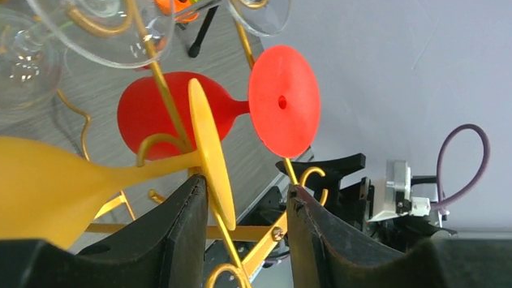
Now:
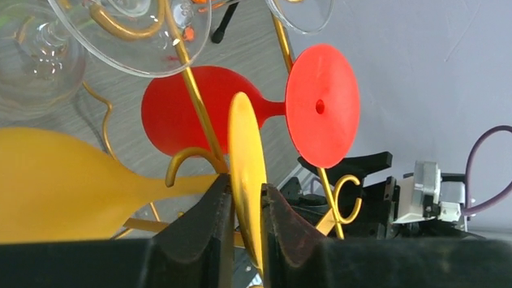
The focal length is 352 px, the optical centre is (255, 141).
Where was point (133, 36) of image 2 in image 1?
[104, 33]
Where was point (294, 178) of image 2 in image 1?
[275, 187]
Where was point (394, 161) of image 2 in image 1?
[368, 163]
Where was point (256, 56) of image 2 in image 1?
[232, 69]
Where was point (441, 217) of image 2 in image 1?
[412, 212]
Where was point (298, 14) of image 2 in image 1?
[258, 19]
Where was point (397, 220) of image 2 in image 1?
[372, 218]
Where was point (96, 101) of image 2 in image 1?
[74, 115]
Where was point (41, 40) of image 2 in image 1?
[18, 46]
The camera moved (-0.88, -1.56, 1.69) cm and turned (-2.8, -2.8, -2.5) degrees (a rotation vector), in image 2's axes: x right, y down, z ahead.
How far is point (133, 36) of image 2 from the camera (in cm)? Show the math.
Same point in image 1: (104, 33)
Lens distortion: small
Corrected for the turn = (104, 33) rotated by (2.8, 2.8, 2.5) degrees = (127, 10)
Parallax in y = 10 - 36 = -26 px
Pixels from centre = 10 - 141 = -131 px
Depth = (focal length × move down - pixels from centre × move ahead) / parallax = (352 × (-1.56) - (-131) × 1.69) / (-26) = (-549.12 - (-221.39)) / (-26) = -327.73 / (-26) = 12.6 cm
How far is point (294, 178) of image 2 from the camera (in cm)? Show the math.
Same point in image 1: (275, 187)
Lens distortion: small
Corrected for the turn = (275, 187) rotated by (2.8, 2.8, 2.5) degrees = (291, 171)
Parallax in y = 171 - 178 = -7 px, too small to triangulate
Depth ≈ 79.3 cm
